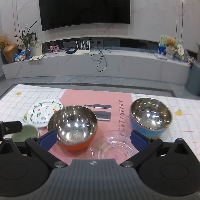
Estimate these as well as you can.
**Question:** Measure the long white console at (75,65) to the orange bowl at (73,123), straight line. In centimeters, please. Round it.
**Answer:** Roughly 124 cm in a straight line.

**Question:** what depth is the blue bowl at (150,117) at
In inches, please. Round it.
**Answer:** 13 in or so.

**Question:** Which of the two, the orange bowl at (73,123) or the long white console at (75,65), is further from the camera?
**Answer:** The long white console is deeper.

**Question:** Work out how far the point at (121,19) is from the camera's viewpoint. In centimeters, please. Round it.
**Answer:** About 112 cm.

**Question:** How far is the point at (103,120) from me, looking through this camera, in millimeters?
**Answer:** The camera is 363 mm from the point at (103,120).

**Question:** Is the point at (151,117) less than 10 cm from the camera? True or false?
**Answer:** false

